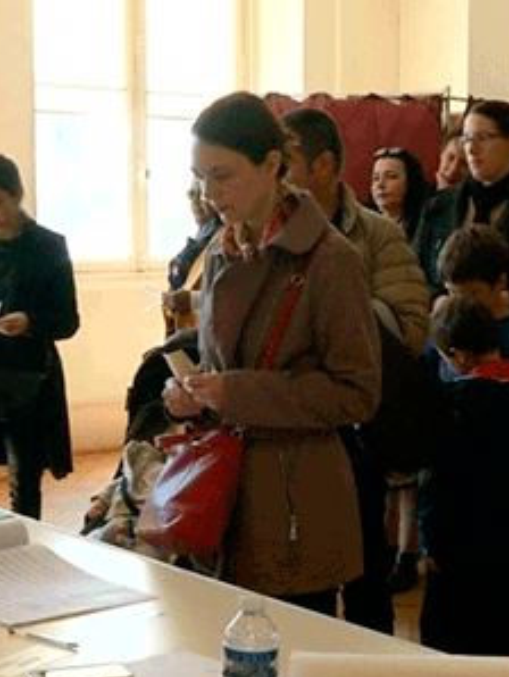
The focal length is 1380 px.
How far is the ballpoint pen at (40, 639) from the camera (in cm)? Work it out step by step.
Edges: (9, 629), (78, 649)
Real span across the line of sight ≈ 9.9 cm
Span in the image = √((78 - 9)² + (649 - 629)²) = 72 px
Distance from the camera = focal length × real span / span in the image = 1380 × 9.9 / 72 = 189.8 cm
